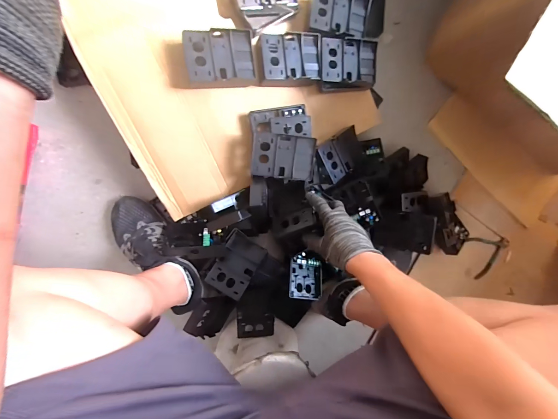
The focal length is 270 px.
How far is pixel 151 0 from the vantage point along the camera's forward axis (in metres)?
0.49

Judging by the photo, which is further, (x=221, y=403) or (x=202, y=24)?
(x=202, y=24)

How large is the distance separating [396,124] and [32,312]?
2.759 feet

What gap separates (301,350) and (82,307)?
0.60 meters

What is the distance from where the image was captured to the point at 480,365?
0.851 ft

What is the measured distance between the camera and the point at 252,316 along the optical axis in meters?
0.63

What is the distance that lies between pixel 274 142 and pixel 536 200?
0.82m

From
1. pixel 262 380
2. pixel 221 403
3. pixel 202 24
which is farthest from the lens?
pixel 202 24

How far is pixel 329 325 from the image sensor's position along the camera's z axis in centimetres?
72.6

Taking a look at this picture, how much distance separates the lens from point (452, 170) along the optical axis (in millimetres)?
737

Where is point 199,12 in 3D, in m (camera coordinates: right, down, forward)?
(-0.151, -0.374, 0.517)

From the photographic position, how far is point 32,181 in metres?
0.58

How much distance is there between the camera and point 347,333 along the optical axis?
70.8cm

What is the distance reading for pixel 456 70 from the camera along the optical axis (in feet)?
2.27

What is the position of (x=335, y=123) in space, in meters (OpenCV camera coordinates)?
(0.132, -0.198, 0.630)

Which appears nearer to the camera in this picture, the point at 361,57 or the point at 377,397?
the point at 377,397

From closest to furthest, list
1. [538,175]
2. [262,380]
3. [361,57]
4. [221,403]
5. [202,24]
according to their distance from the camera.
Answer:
1. [221,403]
2. [262,380]
3. [202,24]
4. [361,57]
5. [538,175]

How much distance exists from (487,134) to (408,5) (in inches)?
16.40

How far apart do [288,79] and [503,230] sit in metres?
0.75

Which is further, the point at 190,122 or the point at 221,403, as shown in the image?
the point at 190,122

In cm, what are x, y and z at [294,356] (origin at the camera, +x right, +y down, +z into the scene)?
(2.7, 25.5, 47.0)

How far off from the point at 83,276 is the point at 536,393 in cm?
42.7

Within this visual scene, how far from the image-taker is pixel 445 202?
0.67 meters
